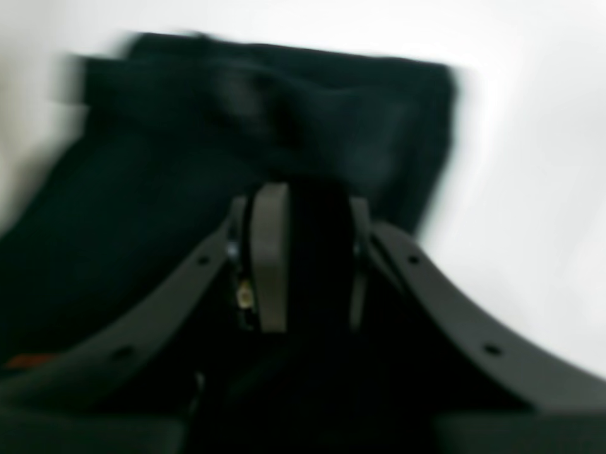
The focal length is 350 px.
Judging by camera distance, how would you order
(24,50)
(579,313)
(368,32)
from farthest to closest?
(24,50)
(368,32)
(579,313)

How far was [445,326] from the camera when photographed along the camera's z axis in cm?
6.2

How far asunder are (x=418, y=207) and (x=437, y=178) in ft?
0.051

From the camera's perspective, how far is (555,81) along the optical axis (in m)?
0.158

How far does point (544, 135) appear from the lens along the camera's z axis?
0.154 metres

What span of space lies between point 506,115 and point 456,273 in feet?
0.258

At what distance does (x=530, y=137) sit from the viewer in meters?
0.155

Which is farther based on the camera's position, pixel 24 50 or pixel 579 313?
pixel 24 50

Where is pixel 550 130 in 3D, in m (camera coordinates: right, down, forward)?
(0.112, -0.044, 0.153)

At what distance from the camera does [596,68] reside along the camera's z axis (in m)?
0.154

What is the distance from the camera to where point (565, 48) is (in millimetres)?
160

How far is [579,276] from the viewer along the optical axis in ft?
0.451

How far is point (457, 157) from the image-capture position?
0.156 meters

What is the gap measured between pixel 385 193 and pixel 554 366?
0.103m

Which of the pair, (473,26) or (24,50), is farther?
(24,50)

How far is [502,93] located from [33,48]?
0.334 meters

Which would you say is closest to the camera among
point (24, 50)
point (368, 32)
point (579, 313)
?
point (579, 313)

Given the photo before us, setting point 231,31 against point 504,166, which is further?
point 231,31

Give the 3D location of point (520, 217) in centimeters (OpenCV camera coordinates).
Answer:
(9.5, -0.4, 14.9)

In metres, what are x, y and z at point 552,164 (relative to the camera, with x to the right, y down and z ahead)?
(0.110, -0.028, 0.150)

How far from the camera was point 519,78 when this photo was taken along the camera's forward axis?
16.3 cm

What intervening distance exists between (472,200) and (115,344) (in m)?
0.149

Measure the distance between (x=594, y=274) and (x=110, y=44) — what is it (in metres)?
0.315
